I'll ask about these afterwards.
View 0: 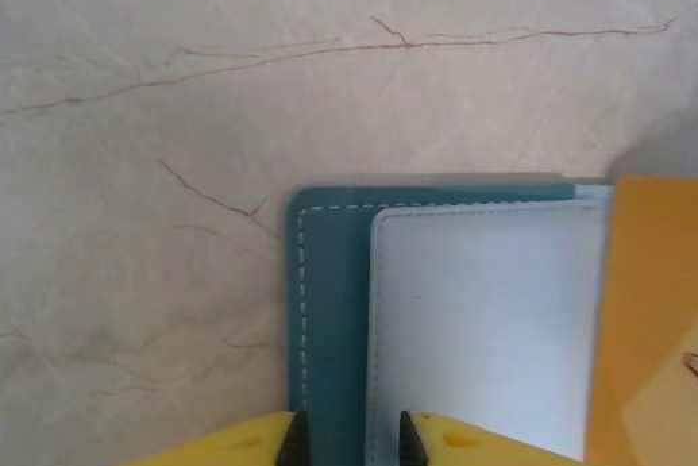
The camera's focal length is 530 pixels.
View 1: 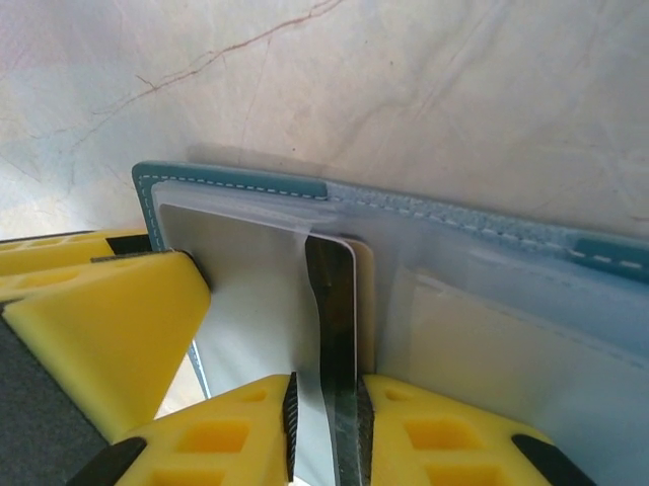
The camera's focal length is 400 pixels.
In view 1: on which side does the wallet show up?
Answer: right
